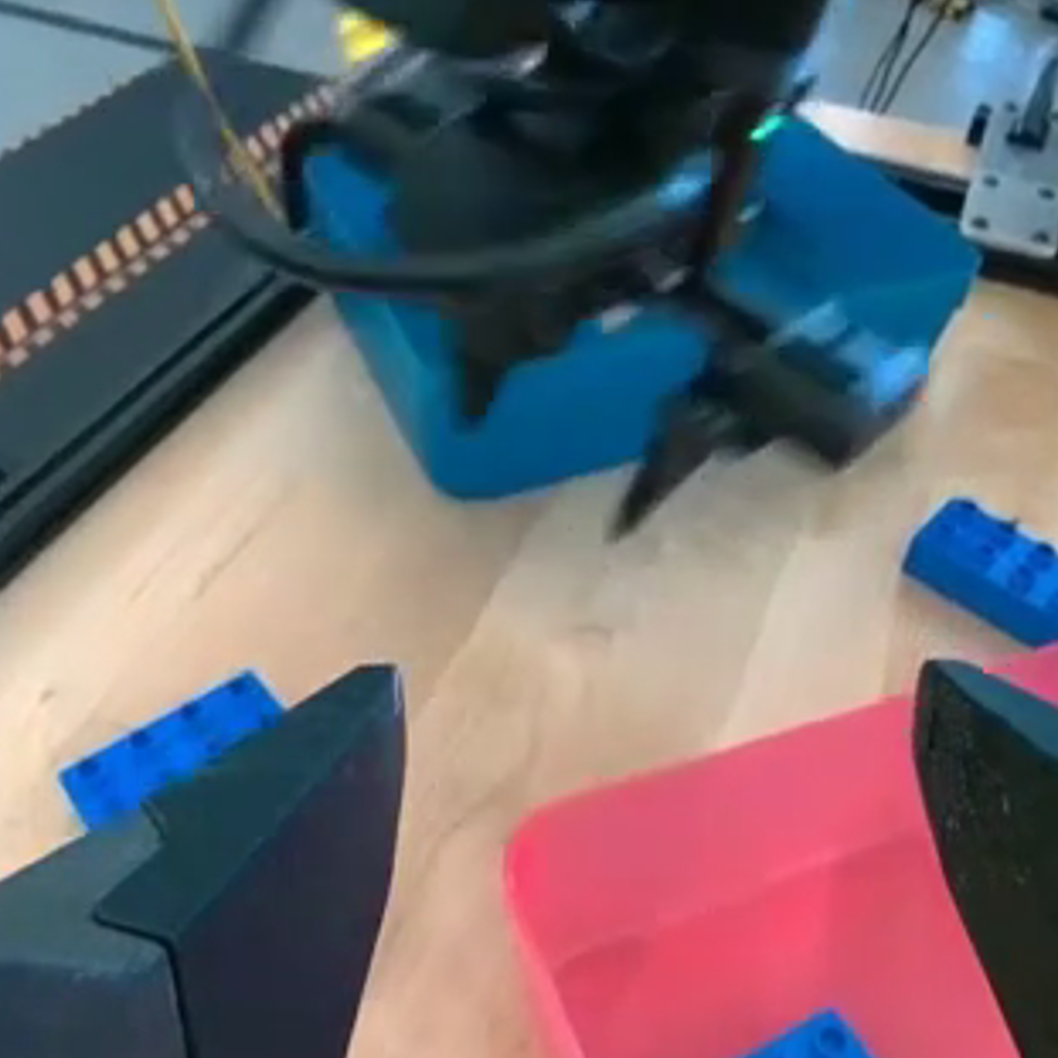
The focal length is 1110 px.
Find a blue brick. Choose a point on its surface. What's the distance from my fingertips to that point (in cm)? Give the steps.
Where the fingertips would meet: pixel (659, 727), depth ~ 11.0 cm
Blue brick: pixel (974, 559), depth ~ 39.9 cm
Ahead = object depth - fingertip depth = 39.9 - 11.0 = 28.9 cm
Right of the fingertips ~ 14.1 cm
Down from the fingertips ~ -1.0 cm
Straight-line distance = sqrt(ahead**2 + right**2 + down**2) = sqrt(28.9**2 + 14.1**2 + (-1.0)**2) = 32.2 cm
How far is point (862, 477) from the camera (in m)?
0.461
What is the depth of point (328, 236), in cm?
47.0
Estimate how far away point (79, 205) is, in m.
2.213
